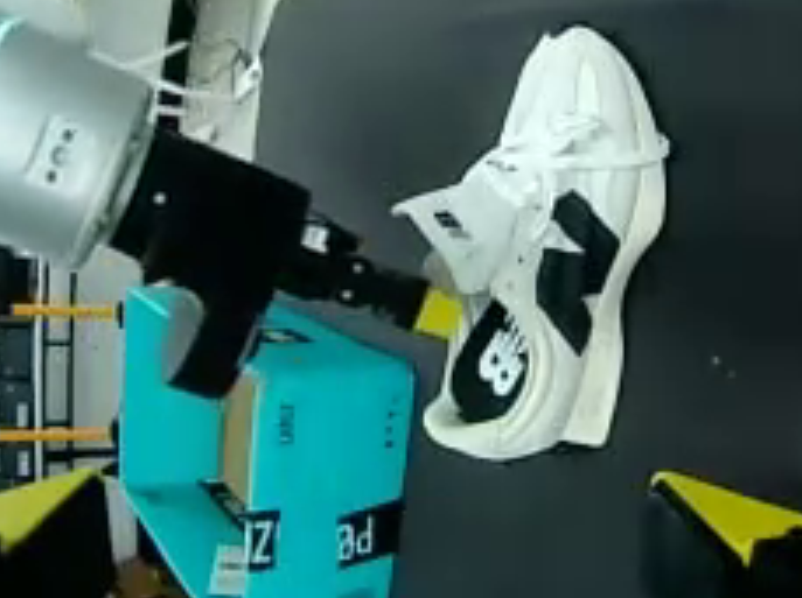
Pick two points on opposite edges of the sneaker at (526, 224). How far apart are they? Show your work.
True size: about 27.9 cm
Opposite edges: (469, 451), (576, 31)
Apparent size = sqrt((576 - 469)^2 + (451 - 31)^2) = 433 px
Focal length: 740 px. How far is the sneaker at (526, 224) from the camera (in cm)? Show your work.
Distance from the camera = focal length * true size / apparent size = 740 * 27.9 / 433 = 47.7 cm
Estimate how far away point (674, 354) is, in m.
0.44
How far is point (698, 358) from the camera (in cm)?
42.0
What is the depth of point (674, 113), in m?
0.45
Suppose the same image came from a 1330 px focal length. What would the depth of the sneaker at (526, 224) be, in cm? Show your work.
Distance from the camera = focal length * true size / apparent size = 1330 * 27.9 / 433 = 85.7 cm
